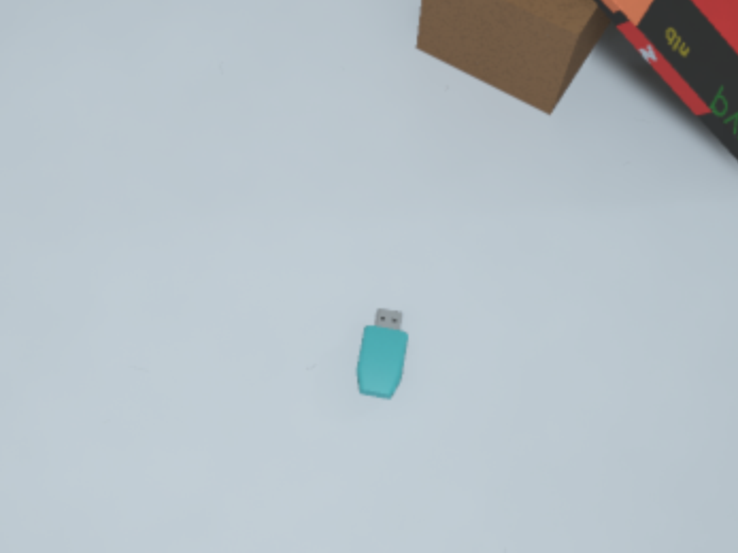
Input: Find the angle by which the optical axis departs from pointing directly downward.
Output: ~23°.
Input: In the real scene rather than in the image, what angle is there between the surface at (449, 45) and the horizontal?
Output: ~90°.
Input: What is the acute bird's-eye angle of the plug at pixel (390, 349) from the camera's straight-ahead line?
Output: ~6°.
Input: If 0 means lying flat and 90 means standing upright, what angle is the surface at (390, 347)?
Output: ~1°.
